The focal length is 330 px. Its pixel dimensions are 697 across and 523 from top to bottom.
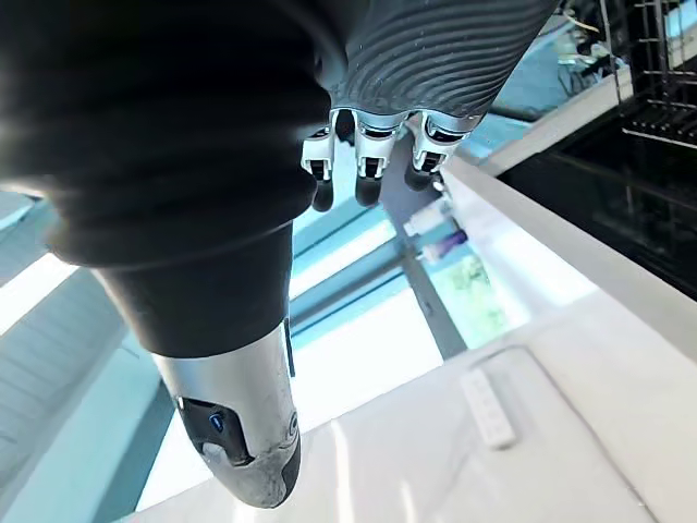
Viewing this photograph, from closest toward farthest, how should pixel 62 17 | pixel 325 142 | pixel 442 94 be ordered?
1. pixel 62 17
2. pixel 442 94
3. pixel 325 142

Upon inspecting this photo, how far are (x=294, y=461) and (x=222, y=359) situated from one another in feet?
0.130

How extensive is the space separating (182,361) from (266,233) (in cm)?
2.9

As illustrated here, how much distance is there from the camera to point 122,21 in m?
0.037

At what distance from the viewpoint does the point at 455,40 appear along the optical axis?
0.232 feet

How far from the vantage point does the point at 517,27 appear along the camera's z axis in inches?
2.74

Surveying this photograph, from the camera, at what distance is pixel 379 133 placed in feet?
0.499

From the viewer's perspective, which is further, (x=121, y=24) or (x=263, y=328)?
(x=263, y=328)

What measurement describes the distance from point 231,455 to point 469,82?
10.7 centimetres

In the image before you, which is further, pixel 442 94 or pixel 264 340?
pixel 442 94

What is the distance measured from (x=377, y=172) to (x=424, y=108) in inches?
3.55

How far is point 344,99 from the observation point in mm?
88

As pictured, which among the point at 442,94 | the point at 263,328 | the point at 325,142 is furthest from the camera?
the point at 325,142

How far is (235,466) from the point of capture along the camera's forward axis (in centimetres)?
7.2

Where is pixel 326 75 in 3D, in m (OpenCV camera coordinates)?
(-0.003, -0.037, 0.062)

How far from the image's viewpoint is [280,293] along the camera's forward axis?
6.3cm

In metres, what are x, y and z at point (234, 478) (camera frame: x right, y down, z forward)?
(-0.024, 0.047, 0.075)

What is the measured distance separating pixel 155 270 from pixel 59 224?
0.047 ft

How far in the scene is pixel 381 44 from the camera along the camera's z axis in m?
0.069

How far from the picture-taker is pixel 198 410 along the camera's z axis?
66mm

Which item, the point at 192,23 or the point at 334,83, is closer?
the point at 192,23

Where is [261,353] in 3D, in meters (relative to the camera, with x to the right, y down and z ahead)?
(-0.016, 0.016, 0.065)

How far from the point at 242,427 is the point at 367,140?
0.450 feet
